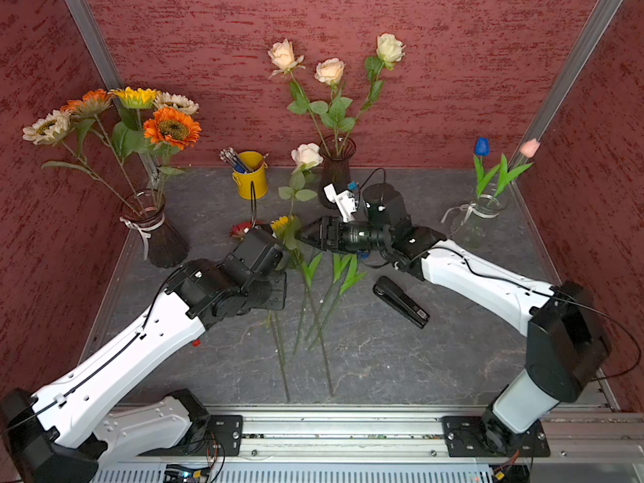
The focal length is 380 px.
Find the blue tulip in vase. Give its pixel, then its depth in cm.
(482, 144), 88.3 cm
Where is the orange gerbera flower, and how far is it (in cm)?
(94, 102), 74.6 cm
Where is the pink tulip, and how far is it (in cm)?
(508, 173), 92.0 cm
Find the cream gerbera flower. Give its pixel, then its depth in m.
(165, 99), 0.798 m
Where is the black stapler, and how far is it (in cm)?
(384, 288), 91.9 cm
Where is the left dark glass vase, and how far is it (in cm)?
(144, 209), 90.5 cm
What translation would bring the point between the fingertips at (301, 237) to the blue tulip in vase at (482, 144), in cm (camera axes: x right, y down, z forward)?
41.9, -20.8, 10.0
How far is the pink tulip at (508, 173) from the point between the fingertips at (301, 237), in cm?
53.7
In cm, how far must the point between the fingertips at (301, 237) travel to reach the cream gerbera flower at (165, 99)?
41.2
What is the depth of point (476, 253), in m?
1.042
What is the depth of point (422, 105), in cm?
108.2
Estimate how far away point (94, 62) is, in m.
0.946
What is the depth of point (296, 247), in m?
1.009
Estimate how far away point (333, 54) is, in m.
0.955
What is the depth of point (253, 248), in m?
0.544
